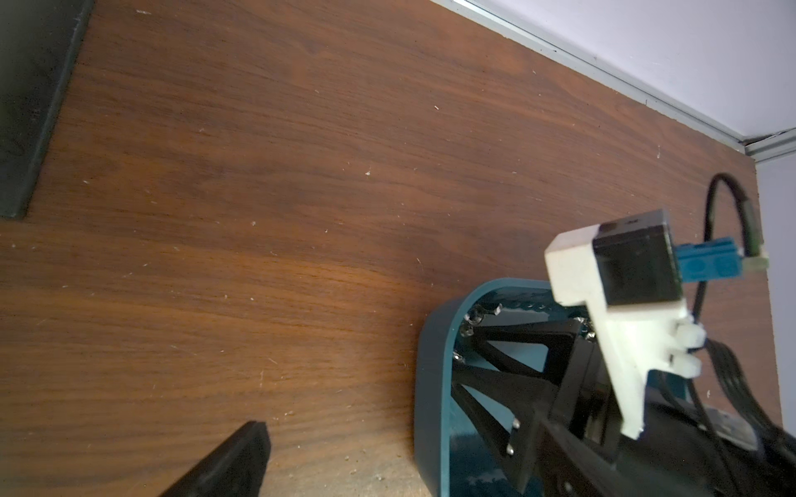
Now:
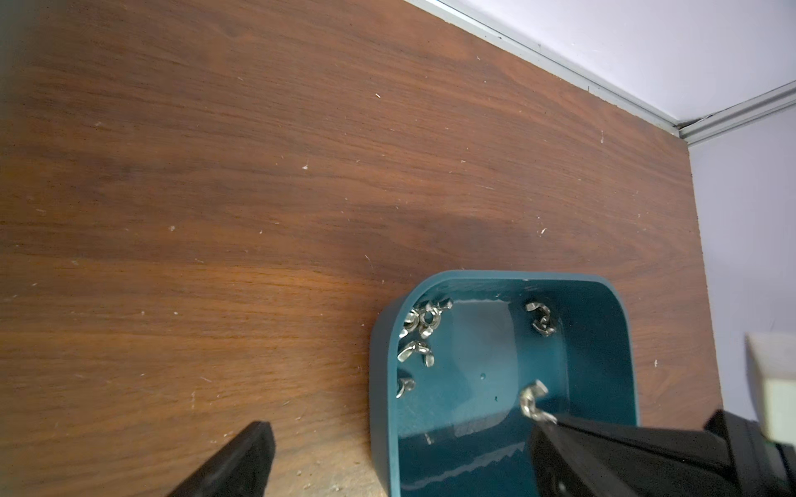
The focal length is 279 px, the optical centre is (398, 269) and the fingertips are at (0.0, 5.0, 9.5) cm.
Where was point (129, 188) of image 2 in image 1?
[222, 186]
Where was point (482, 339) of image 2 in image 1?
[527, 350]
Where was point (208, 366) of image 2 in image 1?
[275, 349]
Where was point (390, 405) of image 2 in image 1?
[443, 401]
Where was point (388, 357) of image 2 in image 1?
[446, 355]
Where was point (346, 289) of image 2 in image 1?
[398, 289]
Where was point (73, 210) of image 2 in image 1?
[177, 203]
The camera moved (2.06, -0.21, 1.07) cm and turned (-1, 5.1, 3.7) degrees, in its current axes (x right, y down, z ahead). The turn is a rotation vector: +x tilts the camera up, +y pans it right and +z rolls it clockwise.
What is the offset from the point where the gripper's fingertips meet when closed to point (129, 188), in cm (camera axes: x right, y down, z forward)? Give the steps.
Same point in image 1: (222, 186)
Lens distortion: small
With the camera's turn undone = (222, 186) rotated by (1, -5.1, -3.7) degrees = (178, 188)
Parallax in x = 178 - 129 = 49 px
Pixels from centre = 178 - 398 = -220 px
Depth = (focal length * move right - pixels from centre * move ahead) / parallax = (279 * 2.06 - (-220) * 1.07) / 49 = (574.74 - (-235.4)) / 49 = 810.14 / 49 = 16.5 cm
Right of the camera ≈ -15.9 cm
Down from the camera ≈ -4.6 cm
Offset = (right, down, depth) - fingertips = (-15.9, -4.6, 16.5) - (0.0, 5.0, 9.5) = (-15.9, -9.6, 7.0) cm
Would the fingertips close on that exact spot? no
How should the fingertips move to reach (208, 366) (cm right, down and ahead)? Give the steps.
Same point in image 1: (275, 349)
Lens distortion: small
With the camera's turn undone = (275, 349) rotated by (1, -5.1, -3.7) degrees = (250, 356)
Parallax in x = 250 - 208 = 42 px
Pixels from centre = 250 - 398 = -148 px
Depth = (focal length * move right - pixels from centre * move ahead) / parallax = (279 * 2.06 - (-148) * 1.07) / 42 = (574.74 - (-158.36)) / 42 = 733.1 / 42 = 17.5 cm
Right of the camera ≈ -11.9 cm
Down from the camera ≈ 5.7 cm
Offset = (right, down, depth) - fingertips = (-11.9, 5.7, 17.5) - (0.0, 5.0, 9.5) = (-11.9, 0.7, 8.0) cm
Would the fingertips close on that exact spot? no
